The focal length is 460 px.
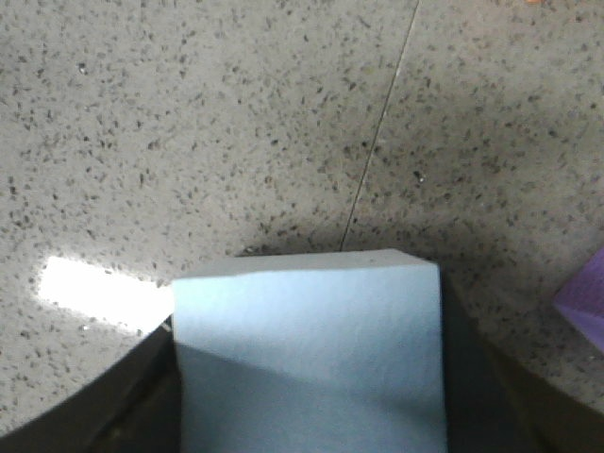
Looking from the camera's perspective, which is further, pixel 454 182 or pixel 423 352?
pixel 454 182

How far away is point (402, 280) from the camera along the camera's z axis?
0.104 m

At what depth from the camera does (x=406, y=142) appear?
169 mm

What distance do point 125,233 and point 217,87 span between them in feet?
0.205

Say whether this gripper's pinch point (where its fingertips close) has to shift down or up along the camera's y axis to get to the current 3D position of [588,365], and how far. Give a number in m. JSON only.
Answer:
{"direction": "down", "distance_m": 0.021}

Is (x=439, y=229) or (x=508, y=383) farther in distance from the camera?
(x=439, y=229)

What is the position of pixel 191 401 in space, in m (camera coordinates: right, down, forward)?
(-0.023, 0.040, 0.101)

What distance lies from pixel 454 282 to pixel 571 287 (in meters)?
0.038

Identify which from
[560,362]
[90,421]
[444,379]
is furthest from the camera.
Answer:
[560,362]

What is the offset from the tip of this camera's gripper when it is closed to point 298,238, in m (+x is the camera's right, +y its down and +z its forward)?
(-0.003, -0.024, 0.051)

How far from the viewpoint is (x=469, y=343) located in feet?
0.299

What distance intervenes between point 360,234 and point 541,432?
107mm

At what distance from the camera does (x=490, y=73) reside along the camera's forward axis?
0.169 m

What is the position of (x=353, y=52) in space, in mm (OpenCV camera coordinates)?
(20, -59, 170)

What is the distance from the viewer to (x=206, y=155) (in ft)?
0.555

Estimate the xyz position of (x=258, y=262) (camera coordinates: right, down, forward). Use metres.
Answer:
(-0.012, 0.014, 0.135)

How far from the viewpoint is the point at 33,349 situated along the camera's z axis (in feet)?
0.547

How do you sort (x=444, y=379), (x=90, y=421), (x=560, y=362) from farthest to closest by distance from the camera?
(x=560, y=362) → (x=444, y=379) → (x=90, y=421)

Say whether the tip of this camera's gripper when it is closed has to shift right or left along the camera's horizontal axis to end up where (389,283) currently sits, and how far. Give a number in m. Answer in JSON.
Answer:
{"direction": "right", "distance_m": 0.017}

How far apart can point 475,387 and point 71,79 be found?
0.164 meters

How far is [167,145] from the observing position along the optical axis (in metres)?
0.169

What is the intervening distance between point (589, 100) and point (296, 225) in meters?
0.114

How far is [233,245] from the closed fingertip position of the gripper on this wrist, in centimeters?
6.2

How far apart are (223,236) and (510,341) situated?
0.108m

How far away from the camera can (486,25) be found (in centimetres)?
17.0

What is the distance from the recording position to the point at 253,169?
0.554 feet

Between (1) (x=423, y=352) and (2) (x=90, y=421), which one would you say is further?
(1) (x=423, y=352)
